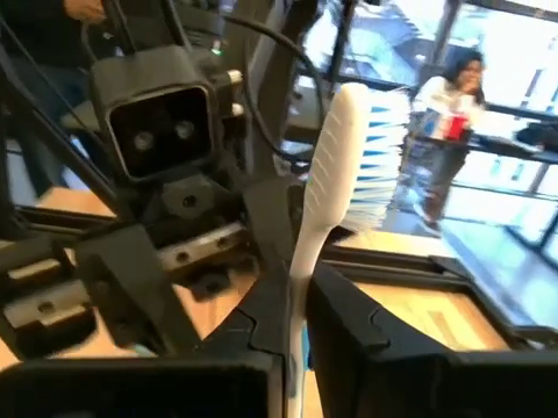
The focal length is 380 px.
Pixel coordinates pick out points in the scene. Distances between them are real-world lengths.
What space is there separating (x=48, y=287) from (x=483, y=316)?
0.606m

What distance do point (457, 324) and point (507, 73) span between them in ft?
11.314

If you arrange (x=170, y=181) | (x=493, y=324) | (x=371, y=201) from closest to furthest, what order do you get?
1. (x=371, y=201)
2. (x=170, y=181)
3. (x=493, y=324)

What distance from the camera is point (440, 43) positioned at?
310.8cm

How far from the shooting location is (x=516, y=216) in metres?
3.402

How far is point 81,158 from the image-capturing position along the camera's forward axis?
47.5cm

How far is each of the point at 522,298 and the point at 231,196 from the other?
265.6 centimetres

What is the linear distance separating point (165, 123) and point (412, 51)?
3.450m

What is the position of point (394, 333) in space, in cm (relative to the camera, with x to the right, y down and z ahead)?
(2.0, 2.1, 6.5)

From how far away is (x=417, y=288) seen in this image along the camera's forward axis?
616mm

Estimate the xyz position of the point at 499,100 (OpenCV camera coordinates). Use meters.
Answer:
(1.939, -0.960, 3.372)

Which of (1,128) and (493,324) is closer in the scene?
(1,128)

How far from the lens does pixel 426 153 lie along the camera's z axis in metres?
2.783

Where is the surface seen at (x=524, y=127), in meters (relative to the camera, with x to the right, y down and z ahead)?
(1.637, -0.548, 2.555)

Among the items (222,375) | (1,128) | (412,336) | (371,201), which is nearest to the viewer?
(222,375)

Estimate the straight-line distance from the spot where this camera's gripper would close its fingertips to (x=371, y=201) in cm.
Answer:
3.0

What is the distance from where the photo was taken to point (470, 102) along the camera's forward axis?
2.348 meters

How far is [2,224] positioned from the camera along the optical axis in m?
0.497

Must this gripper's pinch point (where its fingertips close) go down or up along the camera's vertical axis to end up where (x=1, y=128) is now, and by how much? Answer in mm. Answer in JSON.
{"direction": "up", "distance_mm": 119}

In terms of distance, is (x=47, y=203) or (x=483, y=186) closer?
(x=47, y=203)

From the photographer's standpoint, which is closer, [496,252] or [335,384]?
[335,384]

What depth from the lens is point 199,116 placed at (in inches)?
5.94

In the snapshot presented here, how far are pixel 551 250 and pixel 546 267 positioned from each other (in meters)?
0.353

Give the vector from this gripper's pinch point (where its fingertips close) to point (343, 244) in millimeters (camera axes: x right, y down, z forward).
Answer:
(107, 44, 560)

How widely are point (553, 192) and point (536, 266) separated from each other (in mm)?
1343

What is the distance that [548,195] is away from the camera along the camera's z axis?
364.2 centimetres

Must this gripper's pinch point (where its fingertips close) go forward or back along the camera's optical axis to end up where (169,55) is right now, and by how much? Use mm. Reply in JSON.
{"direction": "forward", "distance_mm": 39}
